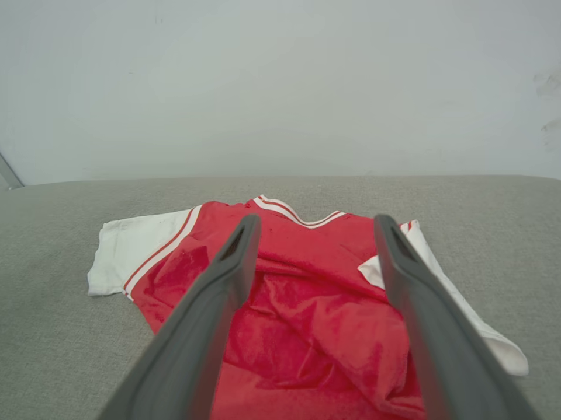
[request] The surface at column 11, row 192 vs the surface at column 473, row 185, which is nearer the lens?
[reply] surface at column 473, row 185
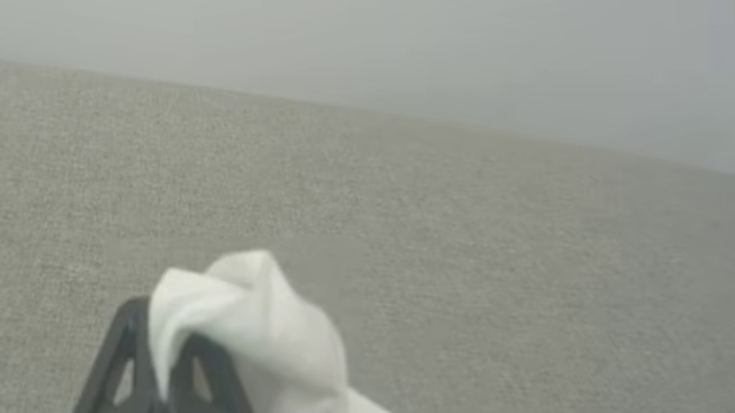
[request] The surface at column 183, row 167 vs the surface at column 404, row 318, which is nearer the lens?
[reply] surface at column 404, row 318
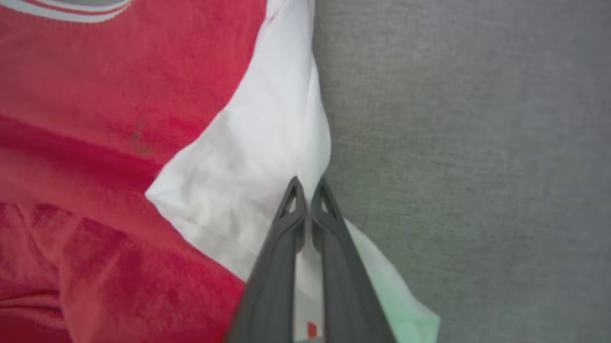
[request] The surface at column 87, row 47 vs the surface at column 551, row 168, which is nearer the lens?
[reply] surface at column 551, row 168
